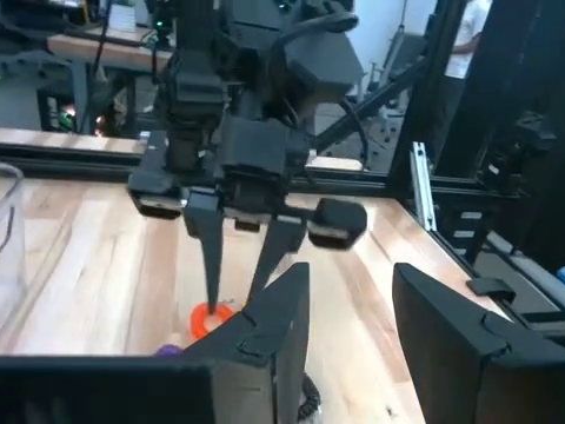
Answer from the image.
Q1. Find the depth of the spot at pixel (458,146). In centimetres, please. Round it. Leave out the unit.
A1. 295

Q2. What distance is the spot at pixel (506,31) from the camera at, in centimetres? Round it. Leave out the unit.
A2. 243

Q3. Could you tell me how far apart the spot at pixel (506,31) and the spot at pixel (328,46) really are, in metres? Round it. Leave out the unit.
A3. 2.86

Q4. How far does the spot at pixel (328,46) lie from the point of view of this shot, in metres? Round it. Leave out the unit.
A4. 0.26

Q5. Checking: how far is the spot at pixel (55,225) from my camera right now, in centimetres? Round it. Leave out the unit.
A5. 47

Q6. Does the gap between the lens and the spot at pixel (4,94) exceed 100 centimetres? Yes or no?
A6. yes

